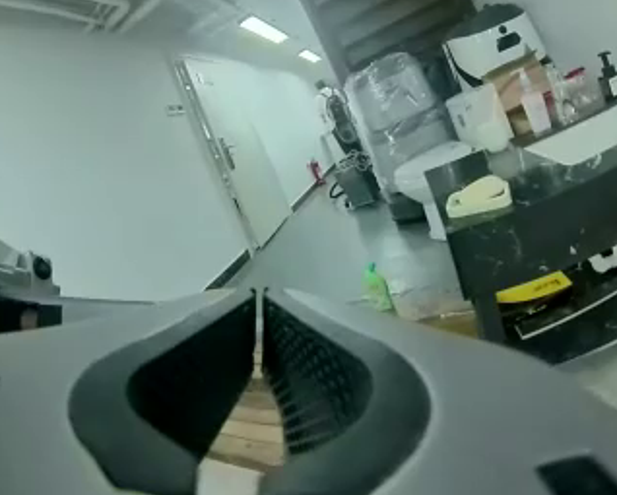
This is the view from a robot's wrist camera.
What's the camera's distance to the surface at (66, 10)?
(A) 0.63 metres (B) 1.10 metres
B
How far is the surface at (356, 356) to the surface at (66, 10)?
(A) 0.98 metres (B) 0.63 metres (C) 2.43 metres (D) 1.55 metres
C
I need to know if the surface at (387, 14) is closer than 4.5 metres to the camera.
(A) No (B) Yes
B
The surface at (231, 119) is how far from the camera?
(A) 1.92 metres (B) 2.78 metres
B
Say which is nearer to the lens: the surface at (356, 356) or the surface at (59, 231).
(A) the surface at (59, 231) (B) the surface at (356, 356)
B
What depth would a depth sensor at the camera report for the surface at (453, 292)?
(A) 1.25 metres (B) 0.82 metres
A
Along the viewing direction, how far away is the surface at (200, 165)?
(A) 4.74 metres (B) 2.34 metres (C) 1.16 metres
B
